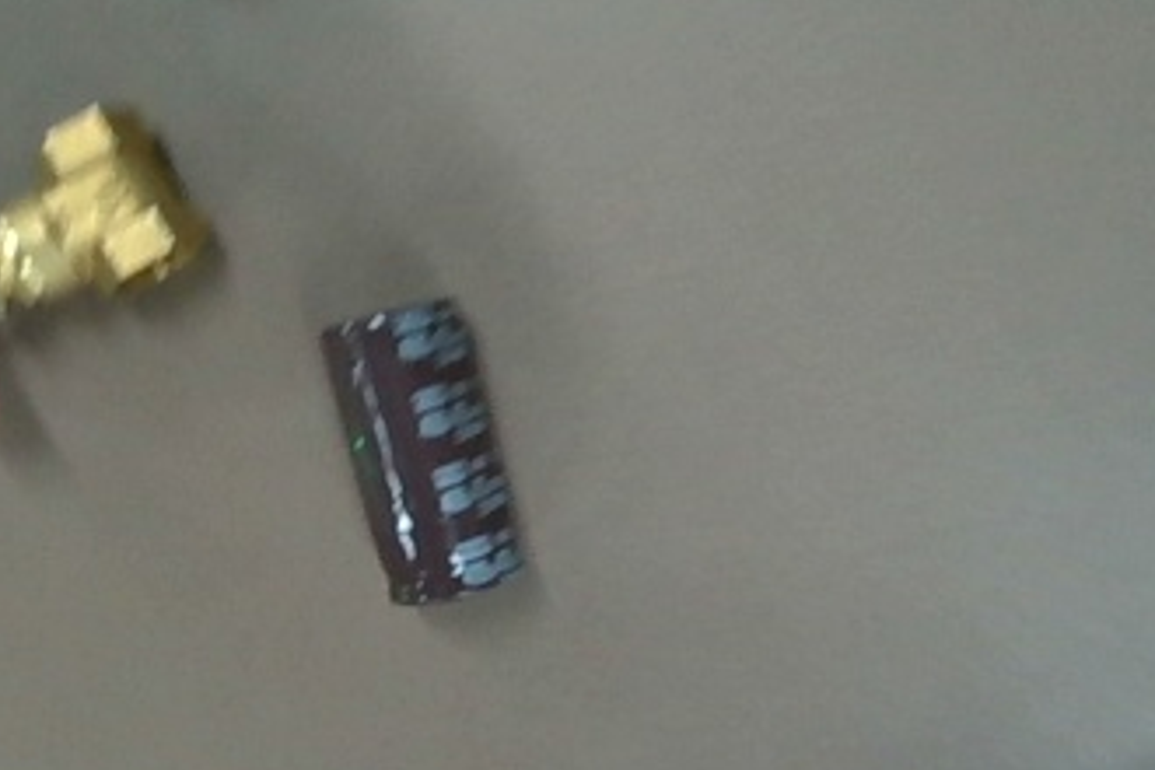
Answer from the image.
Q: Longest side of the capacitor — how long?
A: about 6.1 cm
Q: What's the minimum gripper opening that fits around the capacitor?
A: about 3.0 cm
